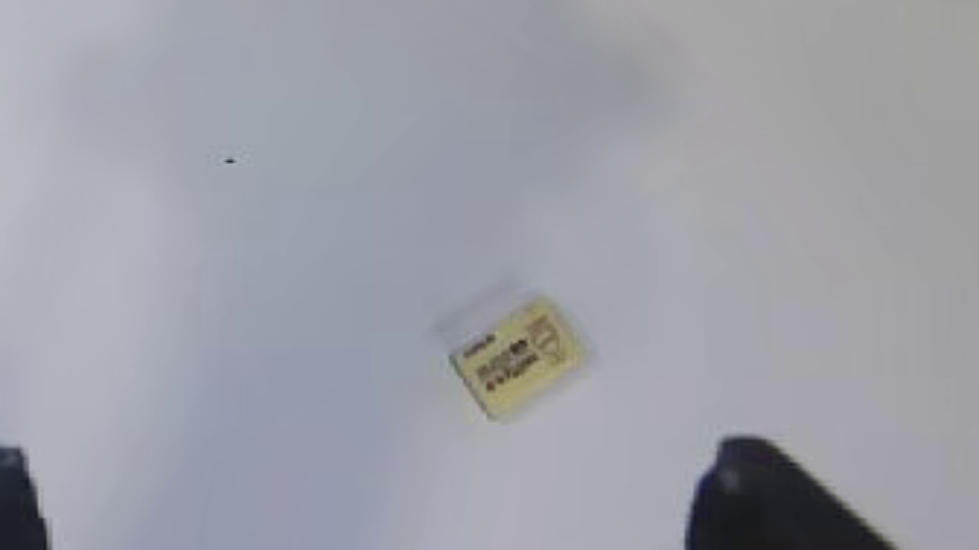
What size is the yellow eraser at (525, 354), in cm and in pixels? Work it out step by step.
Physical span ≈ 3.5 cm
Edges: (470, 391), (569, 325)
Span in the image = √((569 - 470)² + (391 - 325)²) = 119 px
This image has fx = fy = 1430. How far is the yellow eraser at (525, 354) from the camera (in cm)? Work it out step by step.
Distance = focal length · physical span / span in the image = 1430 · 3.5 / 119 = 42.1 cm
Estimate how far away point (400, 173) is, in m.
0.429
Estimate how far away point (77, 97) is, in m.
0.428
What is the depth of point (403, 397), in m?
0.415
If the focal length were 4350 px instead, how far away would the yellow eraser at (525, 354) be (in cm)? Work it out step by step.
Distance = focal length · physical span / span in the image = 4350 · 3.5 / 119 = 127.9 cm
